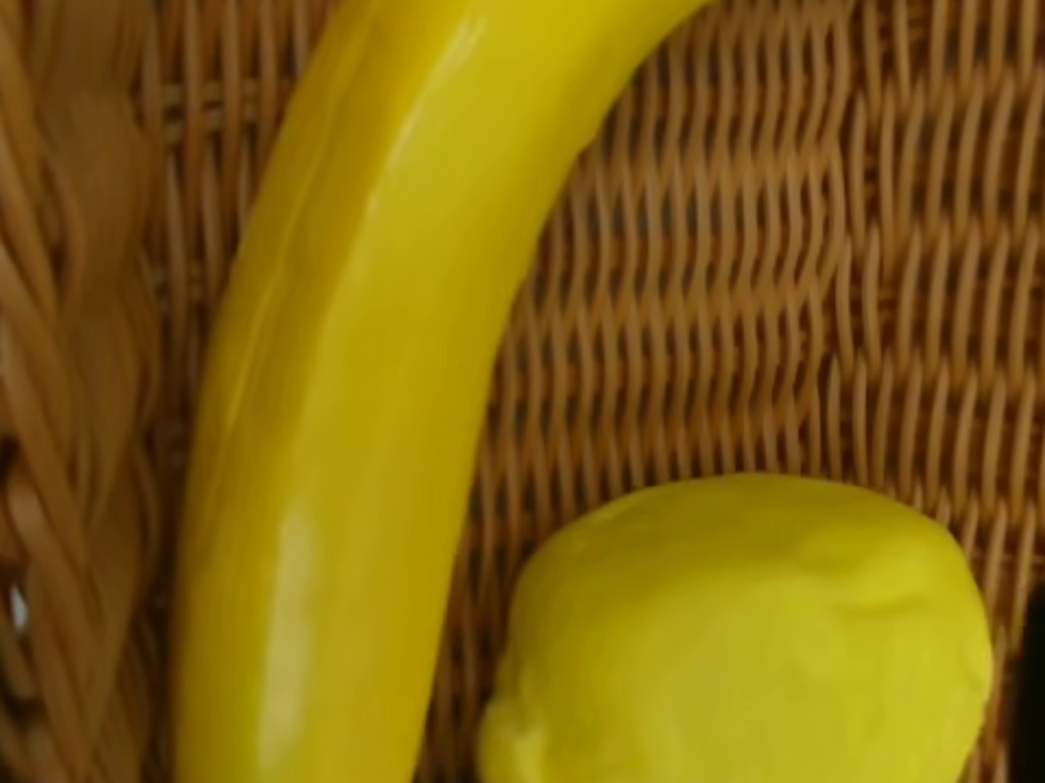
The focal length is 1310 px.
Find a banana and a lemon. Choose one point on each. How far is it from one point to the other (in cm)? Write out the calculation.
Banana: at (419, 291), depth ~ 15.9 cm
Lemon: at (738, 661), depth ~ 17.5 cm
Difference in the image plane ~ 6.4 cm
Depth difference = 17.5 - 15.9 = 1.6 cm
Straight-line distance = sqrt(difference in the image plane**2 + depth difference**2) = sqrt(6.4**2 + 1.6**2) = 6.6 cm
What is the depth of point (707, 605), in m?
0.177
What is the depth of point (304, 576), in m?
0.158
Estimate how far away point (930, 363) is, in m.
0.228
